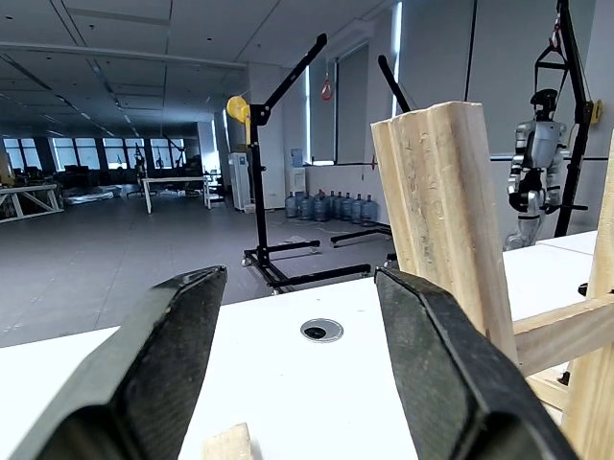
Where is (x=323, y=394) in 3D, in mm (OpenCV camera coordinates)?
(16, 142, 287)

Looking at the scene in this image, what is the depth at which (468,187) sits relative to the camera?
9.7cm

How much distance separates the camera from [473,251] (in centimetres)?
10.2

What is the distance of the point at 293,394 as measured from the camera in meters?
0.288

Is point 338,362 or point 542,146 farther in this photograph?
point 542,146

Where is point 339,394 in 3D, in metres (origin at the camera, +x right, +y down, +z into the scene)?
(0.032, 0.142, 0.287)

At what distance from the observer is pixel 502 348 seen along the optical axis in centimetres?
11.0

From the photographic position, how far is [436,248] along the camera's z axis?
0.368 feet

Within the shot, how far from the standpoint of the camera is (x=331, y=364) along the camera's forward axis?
330 millimetres

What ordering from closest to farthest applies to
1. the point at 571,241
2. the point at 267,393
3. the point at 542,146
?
the point at 267,393
the point at 571,241
the point at 542,146

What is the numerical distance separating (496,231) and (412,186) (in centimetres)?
3.3

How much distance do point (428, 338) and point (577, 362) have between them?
185 mm

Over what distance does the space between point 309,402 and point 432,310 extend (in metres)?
0.252

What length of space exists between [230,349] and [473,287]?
0.314m

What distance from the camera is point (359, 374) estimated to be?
314 mm

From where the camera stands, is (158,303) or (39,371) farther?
(39,371)

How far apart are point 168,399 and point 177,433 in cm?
1.0

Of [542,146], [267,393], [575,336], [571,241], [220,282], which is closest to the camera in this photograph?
[220,282]

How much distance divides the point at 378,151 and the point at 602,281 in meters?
0.153

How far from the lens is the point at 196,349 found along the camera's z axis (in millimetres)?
77

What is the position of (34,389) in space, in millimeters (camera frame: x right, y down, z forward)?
(-283, 144, 297)

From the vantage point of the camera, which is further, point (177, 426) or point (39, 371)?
point (39, 371)

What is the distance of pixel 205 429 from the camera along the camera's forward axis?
251mm
